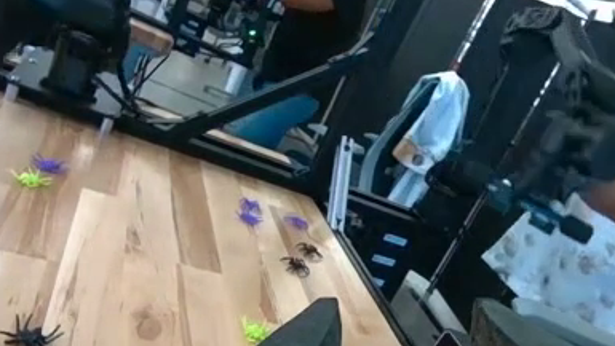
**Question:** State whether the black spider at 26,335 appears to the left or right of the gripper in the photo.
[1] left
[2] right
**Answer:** 1

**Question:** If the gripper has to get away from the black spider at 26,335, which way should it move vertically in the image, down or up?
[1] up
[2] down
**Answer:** 1

